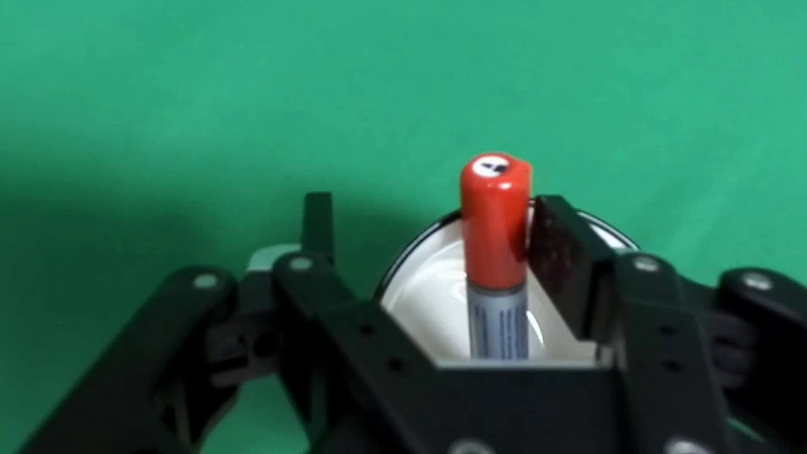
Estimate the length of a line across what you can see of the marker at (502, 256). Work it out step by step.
Real span ≈ 1.6 cm
Opposite edges: (464, 256), (525, 256)
Apparent span = 525 - 464 = 61 px
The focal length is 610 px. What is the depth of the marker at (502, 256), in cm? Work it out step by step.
Distance = focal length * real span / apparent span = 610 * 1.6 / 61 = 16.0 cm
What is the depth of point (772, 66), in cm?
29.1
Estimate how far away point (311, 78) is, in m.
0.28
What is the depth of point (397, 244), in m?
0.26
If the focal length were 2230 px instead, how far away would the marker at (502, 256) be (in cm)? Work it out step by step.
Distance = focal length * real span / apparent span = 2230 * 1.6 / 61 = 58.5 cm
